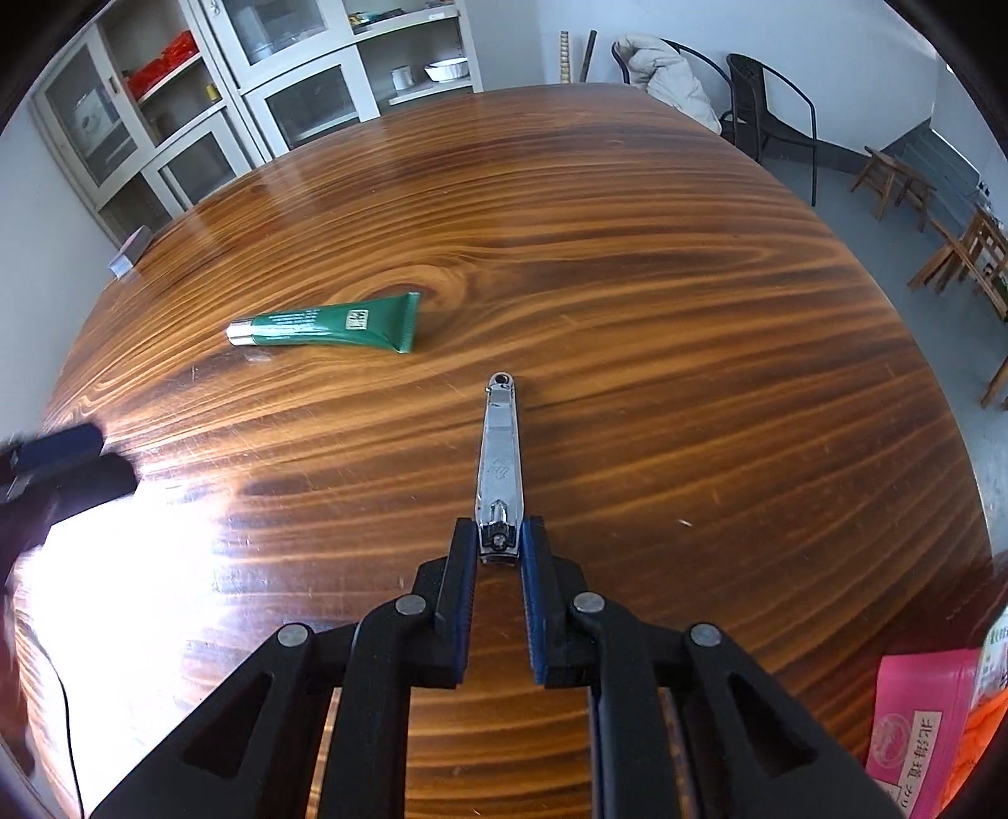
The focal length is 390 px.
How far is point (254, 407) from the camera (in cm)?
17.7
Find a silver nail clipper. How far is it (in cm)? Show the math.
Position in the image: (498, 454)
Endpoints: (478, 468), (521, 465)
Apparent size = √((521 - 478)² + (468 - 465)²) = 43 px
Actual size ≈ 1.5 cm
Depth = focal length · actual size / apparent size = 390 · 1.5 / 43 = 13.6 cm
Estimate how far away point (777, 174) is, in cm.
142.3
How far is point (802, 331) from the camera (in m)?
0.15
